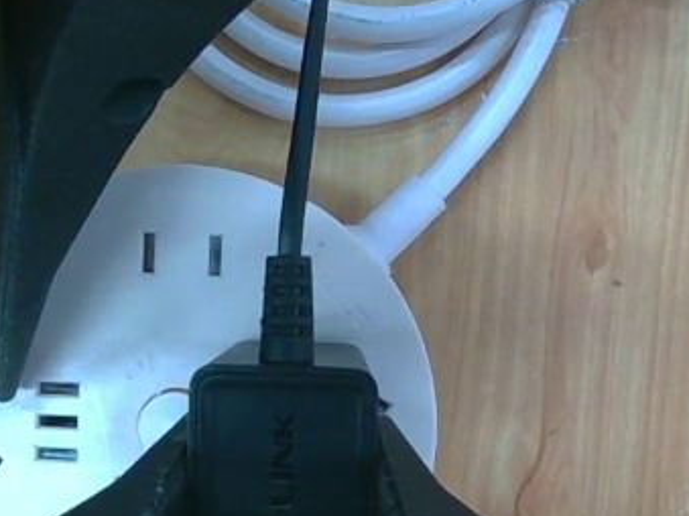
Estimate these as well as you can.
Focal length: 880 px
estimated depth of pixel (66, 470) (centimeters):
16.5
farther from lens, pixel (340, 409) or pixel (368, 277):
pixel (368, 277)
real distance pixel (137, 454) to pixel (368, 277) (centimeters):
5.6
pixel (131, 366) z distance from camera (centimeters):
16.6
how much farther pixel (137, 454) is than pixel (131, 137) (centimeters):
5.4
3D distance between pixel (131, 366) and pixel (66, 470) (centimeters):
2.4
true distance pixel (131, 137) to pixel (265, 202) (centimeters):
5.9
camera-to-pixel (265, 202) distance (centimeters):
16.9
